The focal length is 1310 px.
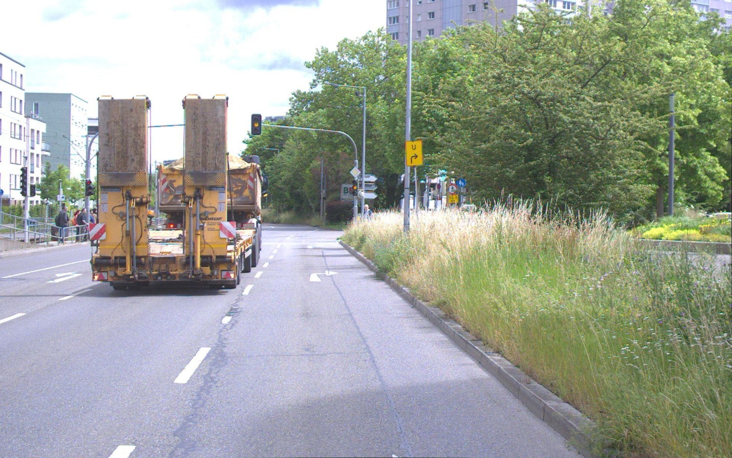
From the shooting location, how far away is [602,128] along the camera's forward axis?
31790 mm

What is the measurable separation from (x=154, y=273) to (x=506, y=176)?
40.4 ft

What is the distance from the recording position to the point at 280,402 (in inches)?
410

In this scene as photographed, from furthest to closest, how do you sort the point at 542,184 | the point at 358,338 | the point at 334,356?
the point at 542,184, the point at 358,338, the point at 334,356

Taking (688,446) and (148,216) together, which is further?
(148,216)

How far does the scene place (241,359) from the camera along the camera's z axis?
13384mm

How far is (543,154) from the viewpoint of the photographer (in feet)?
107

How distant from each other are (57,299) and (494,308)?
11.1m

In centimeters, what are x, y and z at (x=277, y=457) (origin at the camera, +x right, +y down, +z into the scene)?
(-53, 142, 803)

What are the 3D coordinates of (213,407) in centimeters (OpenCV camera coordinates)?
(-116, 140, 1007)

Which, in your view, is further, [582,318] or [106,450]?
[582,318]

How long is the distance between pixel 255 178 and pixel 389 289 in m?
10.00

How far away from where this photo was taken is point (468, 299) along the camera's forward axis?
1534cm

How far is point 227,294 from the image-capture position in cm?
2350

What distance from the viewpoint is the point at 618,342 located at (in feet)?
31.9

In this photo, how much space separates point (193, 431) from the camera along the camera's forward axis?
9041 mm

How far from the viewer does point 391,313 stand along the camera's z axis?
63.7 feet

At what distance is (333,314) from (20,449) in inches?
425

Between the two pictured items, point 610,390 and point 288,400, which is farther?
point 288,400

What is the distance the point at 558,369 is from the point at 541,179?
2315 cm

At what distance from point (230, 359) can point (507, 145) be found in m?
19.3

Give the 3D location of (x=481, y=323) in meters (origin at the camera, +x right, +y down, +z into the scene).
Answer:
(1.25, 1.04, 13.92)

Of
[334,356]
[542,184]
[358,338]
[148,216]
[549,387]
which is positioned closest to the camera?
[549,387]
